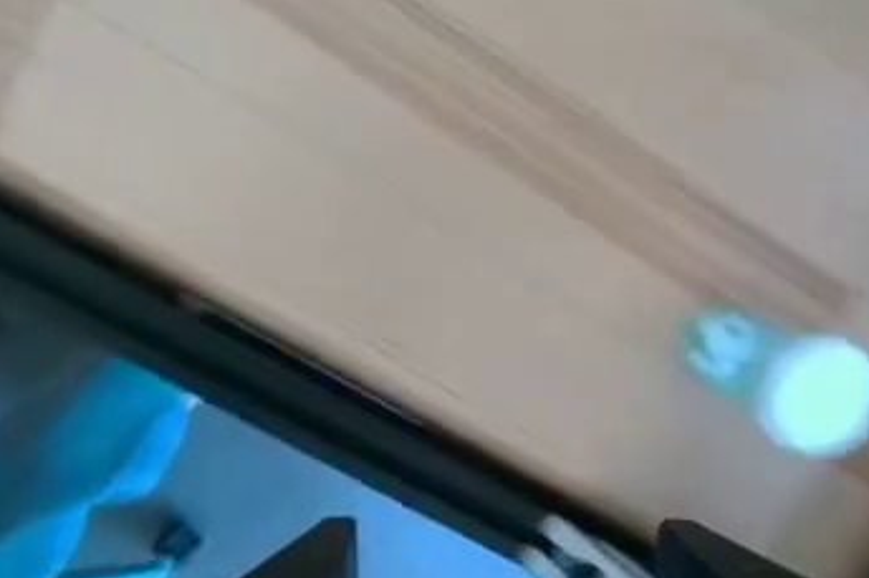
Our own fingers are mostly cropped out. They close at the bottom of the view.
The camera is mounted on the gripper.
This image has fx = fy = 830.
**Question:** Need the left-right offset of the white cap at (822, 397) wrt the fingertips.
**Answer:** right: 7.5 cm

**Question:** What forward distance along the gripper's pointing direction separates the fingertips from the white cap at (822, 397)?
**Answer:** around 8.0 cm

